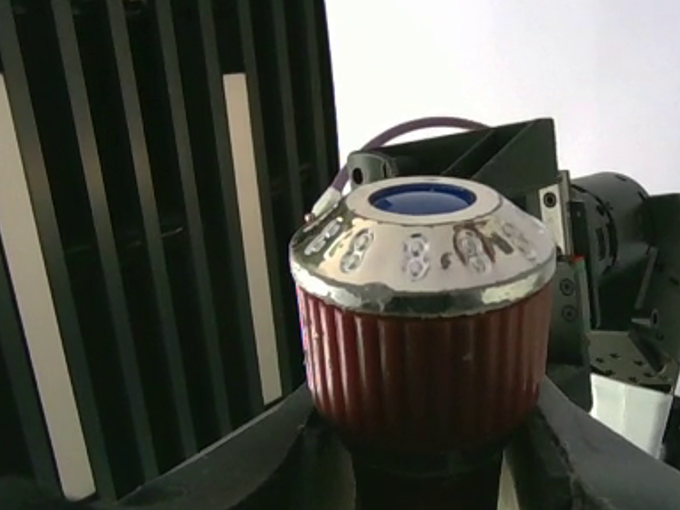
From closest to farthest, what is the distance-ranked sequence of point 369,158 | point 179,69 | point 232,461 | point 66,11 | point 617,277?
point 232,461 → point 369,158 → point 617,277 → point 66,11 → point 179,69

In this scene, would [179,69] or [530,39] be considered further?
[179,69]

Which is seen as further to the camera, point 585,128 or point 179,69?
point 179,69

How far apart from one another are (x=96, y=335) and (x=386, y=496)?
2.106 metres

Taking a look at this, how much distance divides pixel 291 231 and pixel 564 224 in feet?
7.857

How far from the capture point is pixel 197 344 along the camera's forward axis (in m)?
2.414

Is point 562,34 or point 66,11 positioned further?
point 66,11

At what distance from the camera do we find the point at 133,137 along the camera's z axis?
2.016 meters

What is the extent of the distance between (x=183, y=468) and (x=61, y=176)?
6.461 ft

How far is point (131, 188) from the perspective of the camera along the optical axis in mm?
2078

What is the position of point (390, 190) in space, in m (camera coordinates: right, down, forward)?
(0.008, -0.010, 0.111)

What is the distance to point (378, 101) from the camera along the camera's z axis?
0.933 meters

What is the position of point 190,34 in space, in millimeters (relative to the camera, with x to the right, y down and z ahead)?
(-433, -647, 2130)

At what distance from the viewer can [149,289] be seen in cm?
219.3

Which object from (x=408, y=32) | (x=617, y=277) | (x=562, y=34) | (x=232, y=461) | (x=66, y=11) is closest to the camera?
(x=232, y=461)

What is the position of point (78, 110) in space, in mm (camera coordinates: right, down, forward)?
(-660, -367, 1879)

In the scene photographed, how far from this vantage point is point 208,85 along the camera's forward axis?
217.7 centimetres

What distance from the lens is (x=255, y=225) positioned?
8.188 ft

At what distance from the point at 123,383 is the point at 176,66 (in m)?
0.951

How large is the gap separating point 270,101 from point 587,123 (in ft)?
5.965

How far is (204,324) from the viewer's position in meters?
2.379

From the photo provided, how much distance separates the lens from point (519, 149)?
0.221 metres

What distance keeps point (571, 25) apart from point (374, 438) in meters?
0.735
